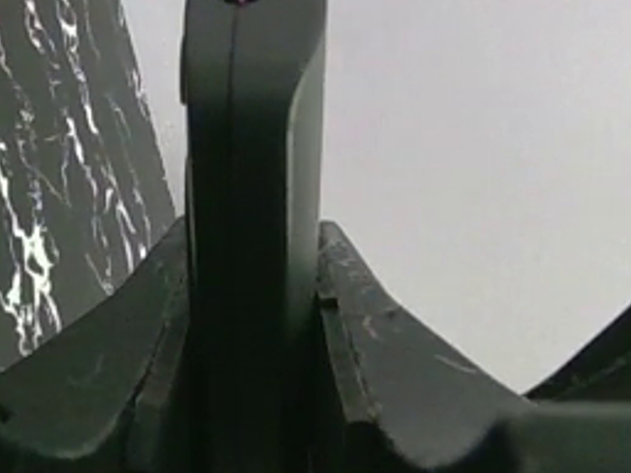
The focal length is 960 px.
> How long would a straight line from point (624, 351) to point (1, 190) be, in millimetres?
Around 314 mm.
> Identify the one closer to the camera: point (166, 447) or point (464, 333).
Pretty sure it's point (166, 447).
> distance camera point (242, 230)
Give it in millimetres.
Its depth is about 90 mm.
> Work out whether point (590, 245) or point (624, 351) is the more distant one.
I'd go with point (590, 245).
> Give me the range from the camera to point (1, 190). Give it in millimetres.
Point (1, 190) sits about 452 mm away.
> distance point (590, 245) and point (166, 447)
Give it in millimetres.
~748 mm
> In the actual world, point (242, 230) is how far from point (126, 3), in millimetres?
That's roughly 644 mm.
